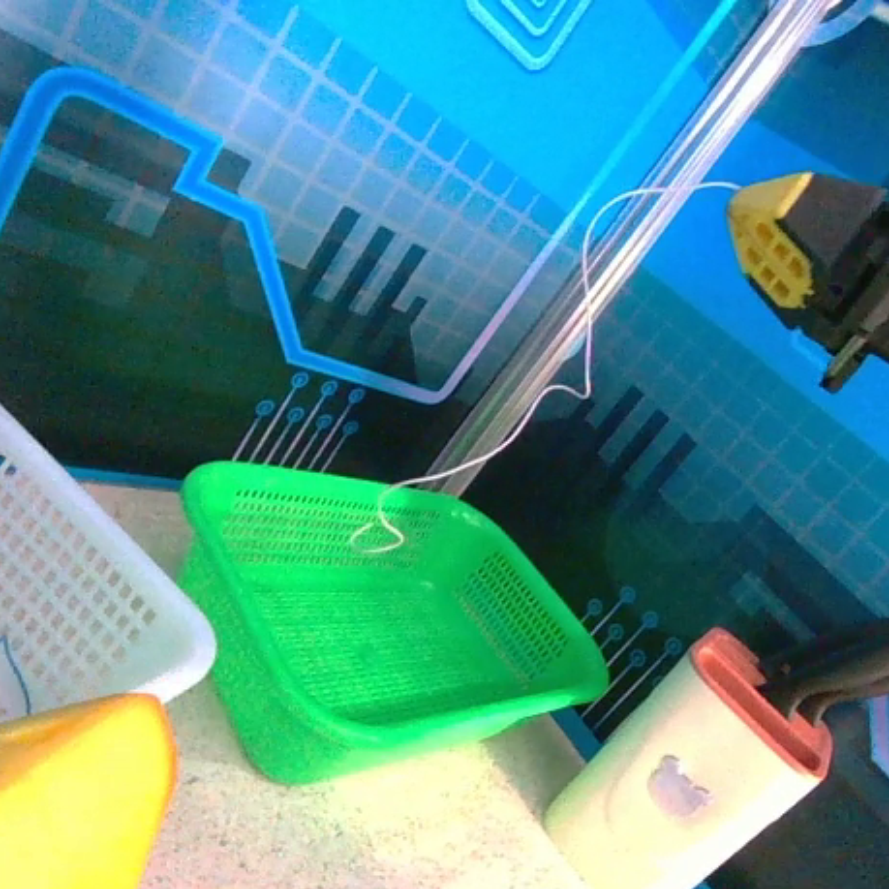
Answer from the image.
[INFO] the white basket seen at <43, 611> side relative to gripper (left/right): Left
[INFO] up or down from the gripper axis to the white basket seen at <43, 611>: Down
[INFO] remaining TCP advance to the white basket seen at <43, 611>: 27.5 cm
